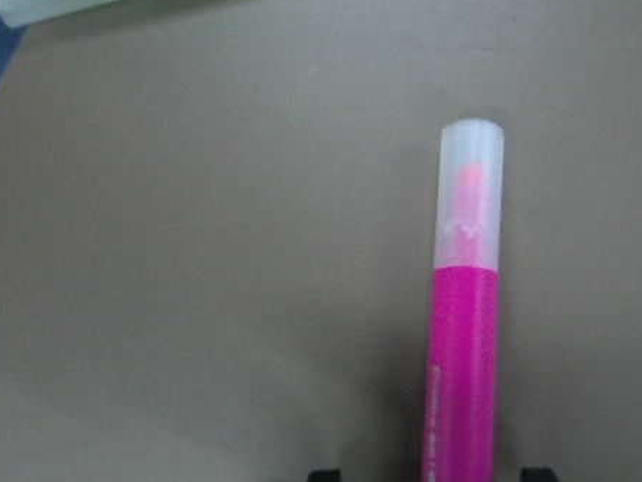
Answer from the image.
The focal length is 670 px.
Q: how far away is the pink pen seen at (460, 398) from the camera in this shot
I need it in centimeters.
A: 14.9
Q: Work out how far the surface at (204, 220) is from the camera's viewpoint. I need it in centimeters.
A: 17.1
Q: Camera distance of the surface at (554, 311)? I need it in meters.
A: 0.161
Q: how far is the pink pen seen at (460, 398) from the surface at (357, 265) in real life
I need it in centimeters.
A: 4.1
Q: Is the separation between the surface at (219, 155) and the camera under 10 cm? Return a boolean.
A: false
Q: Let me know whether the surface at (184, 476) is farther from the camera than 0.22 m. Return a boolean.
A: false
